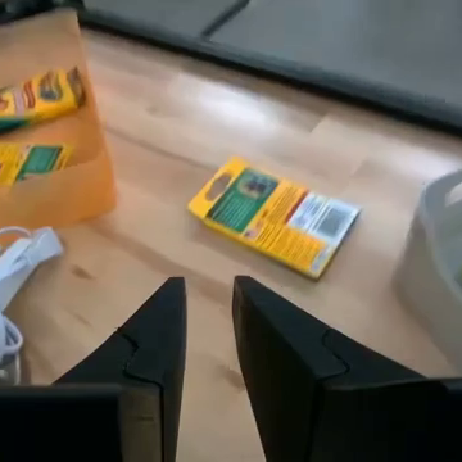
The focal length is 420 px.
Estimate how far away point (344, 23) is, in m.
1.940
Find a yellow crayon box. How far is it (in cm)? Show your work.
Location: (290, 222)
Edges: (209, 180), (339, 244)
Span in pixels = √((339 − 209)² + (244 − 180)²) = 145 px
Real span ≈ 11.6 cm
Distance from the camera = focal length × real span ÷ span in pixels = 420 × 11.6 ÷ 145 = 33.6 cm
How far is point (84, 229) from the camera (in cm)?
35.9
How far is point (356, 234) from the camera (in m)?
0.318
